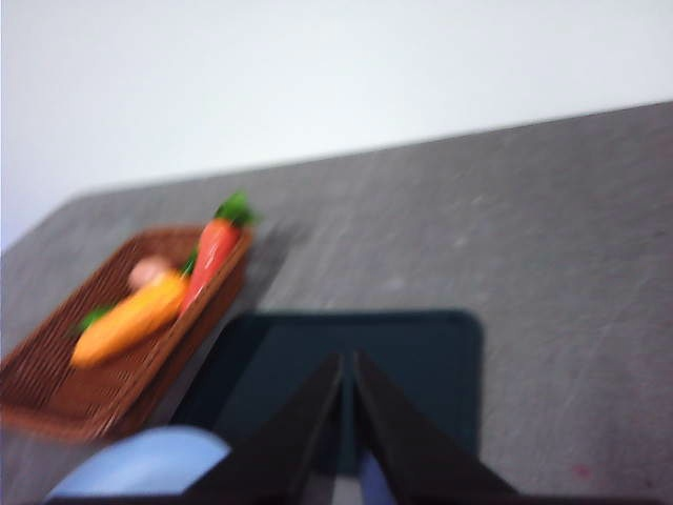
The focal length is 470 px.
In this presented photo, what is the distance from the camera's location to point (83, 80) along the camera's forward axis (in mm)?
819

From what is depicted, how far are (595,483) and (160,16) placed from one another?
78.3 centimetres

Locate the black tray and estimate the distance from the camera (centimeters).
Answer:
(420,358), 40.7 centimeters

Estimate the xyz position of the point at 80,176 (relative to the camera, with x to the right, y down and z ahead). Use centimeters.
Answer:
(-53.6, -15.2, 96.7)

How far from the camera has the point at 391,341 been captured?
16.93 inches

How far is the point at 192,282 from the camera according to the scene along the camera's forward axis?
51.2cm

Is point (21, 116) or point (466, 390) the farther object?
point (21, 116)

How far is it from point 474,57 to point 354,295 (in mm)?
381

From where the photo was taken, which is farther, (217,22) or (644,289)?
(217,22)

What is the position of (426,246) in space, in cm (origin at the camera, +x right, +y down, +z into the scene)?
(9.1, -0.5, 52.9)

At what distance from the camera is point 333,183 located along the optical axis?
2.350ft

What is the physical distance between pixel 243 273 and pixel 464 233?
258 millimetres

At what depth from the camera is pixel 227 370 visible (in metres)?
0.462

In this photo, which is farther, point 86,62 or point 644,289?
point 86,62

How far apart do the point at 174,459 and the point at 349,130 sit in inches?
21.08

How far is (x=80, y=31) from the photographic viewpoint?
30.00 inches

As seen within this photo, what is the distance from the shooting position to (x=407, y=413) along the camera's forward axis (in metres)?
0.087

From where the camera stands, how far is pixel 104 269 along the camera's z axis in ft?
1.874
